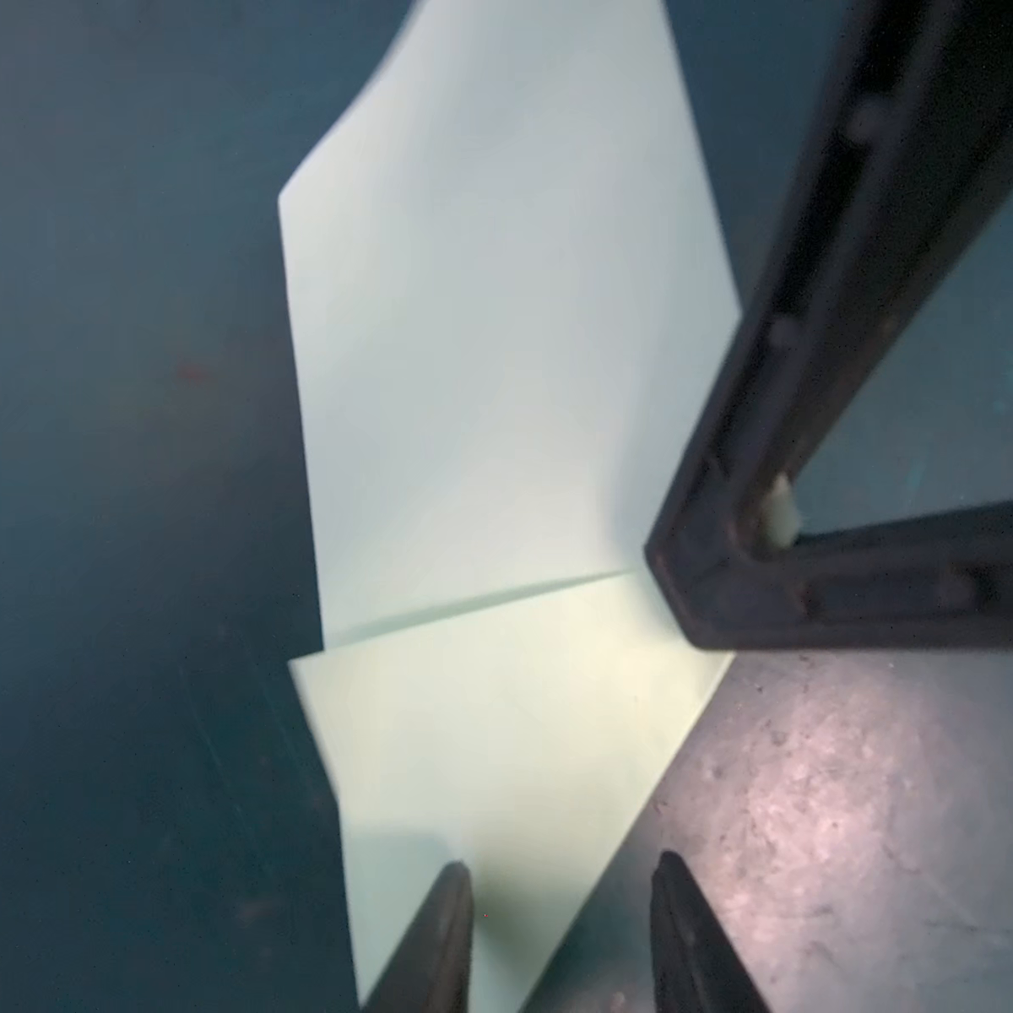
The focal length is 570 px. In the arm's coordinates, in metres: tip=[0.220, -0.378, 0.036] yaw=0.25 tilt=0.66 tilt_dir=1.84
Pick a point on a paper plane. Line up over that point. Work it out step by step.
Paper plane: pixel (503, 394)
Spot straight below the gripper: (556, 826)
Error right in the picture ~ -0.011 m
Error up in the picture ~ 0.085 m
Picture right, in the arm's axes = (cos(yaw), sin(yaw)) = (cos(0.25), sin(0.25)) = (0.969, 0.247)
Picture up, in the arm's axes = (-sin(yaw), cos(yaw)) = (-0.247, 0.969)
Move = error right * picture right + error up * picture up = -0.011 * (0.969, 0.247) + 0.085 * (-0.247, 0.969) = (-0.032, 0.080) m
New position = tip + move = (0.220, -0.378) + (-0.032, 0.080) = (0.188, -0.298) m
Length of the move = sqrt((-0.032)**2 + 0.080**2) = 0.086 m
Lined up before moving (within 0.02 m)? 0.086 >= 0.02, so no
